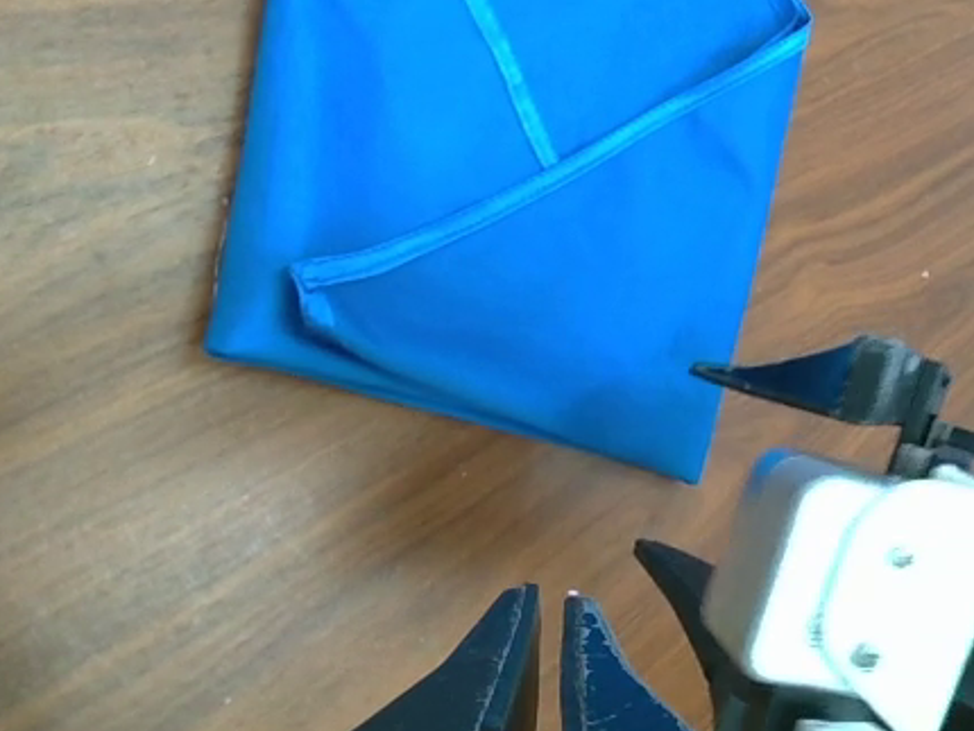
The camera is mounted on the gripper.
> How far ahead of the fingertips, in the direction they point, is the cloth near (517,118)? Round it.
24cm
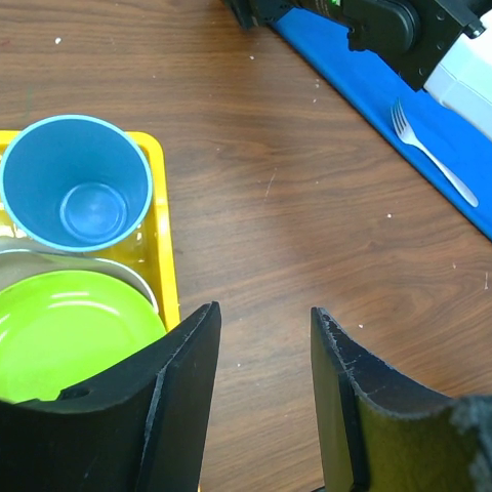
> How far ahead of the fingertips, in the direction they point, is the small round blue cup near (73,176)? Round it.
19cm
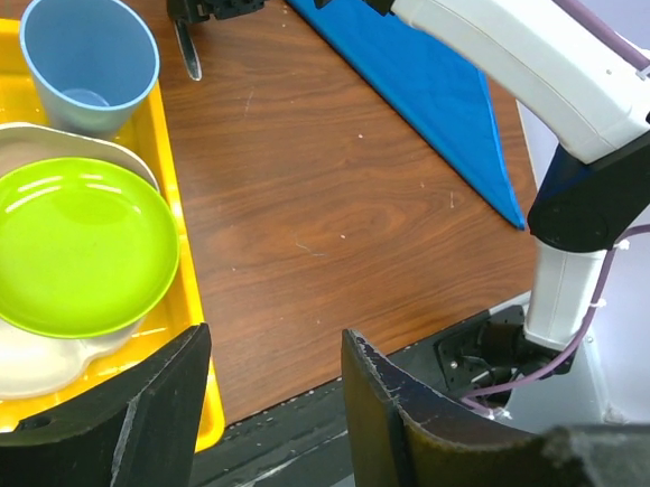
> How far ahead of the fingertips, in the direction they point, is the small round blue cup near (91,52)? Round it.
30cm
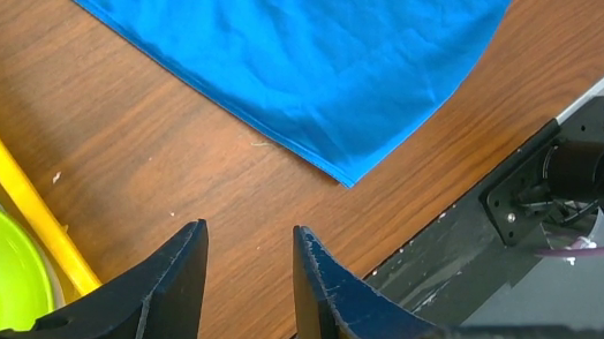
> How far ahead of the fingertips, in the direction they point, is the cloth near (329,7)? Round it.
27cm
